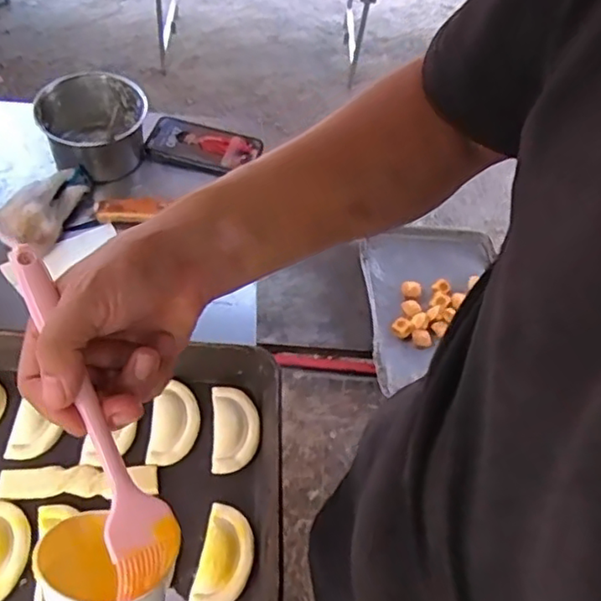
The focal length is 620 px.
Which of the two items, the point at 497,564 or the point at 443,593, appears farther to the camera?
the point at 443,593

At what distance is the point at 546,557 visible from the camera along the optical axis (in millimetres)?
239

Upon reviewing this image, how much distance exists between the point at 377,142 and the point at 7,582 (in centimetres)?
43.4

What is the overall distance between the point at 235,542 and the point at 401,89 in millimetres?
371

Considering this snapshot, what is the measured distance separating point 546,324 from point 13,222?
563 millimetres

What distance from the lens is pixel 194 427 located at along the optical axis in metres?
0.567

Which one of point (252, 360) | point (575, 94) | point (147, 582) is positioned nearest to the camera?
point (575, 94)

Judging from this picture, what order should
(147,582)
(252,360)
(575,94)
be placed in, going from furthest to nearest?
(252,360) > (147,582) > (575,94)

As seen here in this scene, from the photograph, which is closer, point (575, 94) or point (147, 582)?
point (575, 94)

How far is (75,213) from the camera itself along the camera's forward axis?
69.9cm

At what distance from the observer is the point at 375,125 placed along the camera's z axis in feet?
1.368

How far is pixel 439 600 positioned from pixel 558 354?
13.5 centimetres

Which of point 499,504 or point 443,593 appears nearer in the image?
point 499,504

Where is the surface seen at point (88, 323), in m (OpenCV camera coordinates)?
(-0.109, 0.012, 0.304)

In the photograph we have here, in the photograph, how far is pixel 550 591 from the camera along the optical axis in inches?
9.42

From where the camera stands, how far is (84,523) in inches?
13.09

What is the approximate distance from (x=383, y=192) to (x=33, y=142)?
53.4 cm

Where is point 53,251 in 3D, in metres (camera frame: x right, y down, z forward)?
(-0.282, -0.055, 0.677)

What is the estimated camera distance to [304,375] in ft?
4.761

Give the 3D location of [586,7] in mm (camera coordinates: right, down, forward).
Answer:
(112, -116, 260)

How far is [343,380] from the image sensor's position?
4.800ft

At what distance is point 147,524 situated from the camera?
0.292 metres

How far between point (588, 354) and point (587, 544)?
0.220ft
